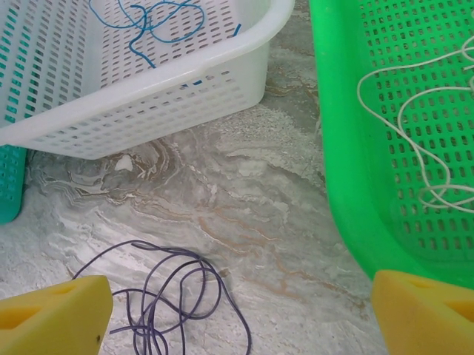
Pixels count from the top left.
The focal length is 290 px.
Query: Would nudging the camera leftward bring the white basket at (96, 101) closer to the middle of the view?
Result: yes
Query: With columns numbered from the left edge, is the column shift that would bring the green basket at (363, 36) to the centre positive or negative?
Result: negative
